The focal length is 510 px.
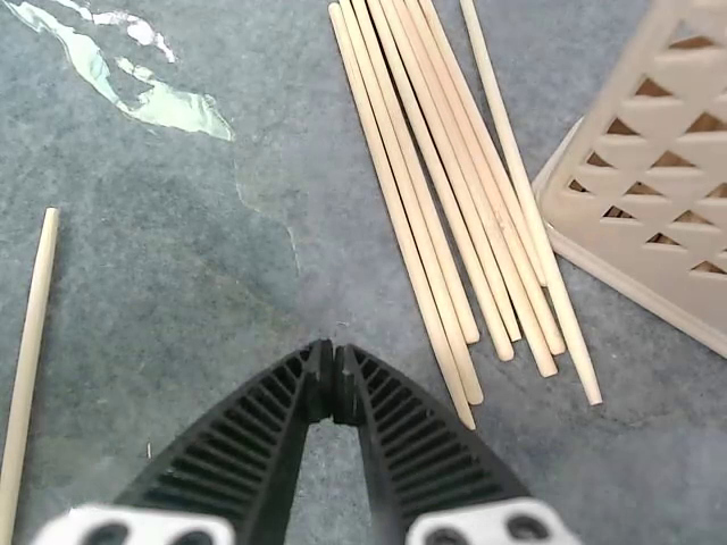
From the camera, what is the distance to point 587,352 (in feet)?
0.617

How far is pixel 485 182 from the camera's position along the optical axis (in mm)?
209

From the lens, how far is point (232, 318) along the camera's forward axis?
0.622ft

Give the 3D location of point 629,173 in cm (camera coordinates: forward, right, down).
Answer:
(14.9, 7.4, -2.9)

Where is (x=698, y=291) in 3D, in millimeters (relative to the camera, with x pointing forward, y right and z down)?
(172, 108, 6)

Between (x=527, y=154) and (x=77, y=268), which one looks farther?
(x=527, y=154)

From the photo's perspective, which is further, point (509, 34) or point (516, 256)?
point (509, 34)

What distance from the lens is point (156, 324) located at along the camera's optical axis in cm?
18.8

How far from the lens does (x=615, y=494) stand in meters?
0.171

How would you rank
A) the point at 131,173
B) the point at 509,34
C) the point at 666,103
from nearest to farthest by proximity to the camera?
the point at 666,103
the point at 131,173
the point at 509,34

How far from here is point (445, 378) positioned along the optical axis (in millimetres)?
182

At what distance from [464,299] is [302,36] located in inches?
5.68

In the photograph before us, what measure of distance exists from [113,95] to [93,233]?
0.066 m

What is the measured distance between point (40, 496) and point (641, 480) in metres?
0.199

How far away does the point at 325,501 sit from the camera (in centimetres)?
16.8

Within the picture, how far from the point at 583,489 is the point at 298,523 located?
0.310 feet

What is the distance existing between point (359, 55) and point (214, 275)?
0.118m

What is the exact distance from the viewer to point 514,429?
178mm

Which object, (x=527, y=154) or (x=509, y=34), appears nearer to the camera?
(x=527, y=154)

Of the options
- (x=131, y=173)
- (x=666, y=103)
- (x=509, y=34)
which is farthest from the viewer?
(x=509, y=34)

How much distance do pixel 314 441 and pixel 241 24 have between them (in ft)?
0.622

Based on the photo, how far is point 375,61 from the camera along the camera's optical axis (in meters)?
0.229

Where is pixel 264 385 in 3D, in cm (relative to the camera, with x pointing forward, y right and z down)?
(10.3, -2.2, 2.3)
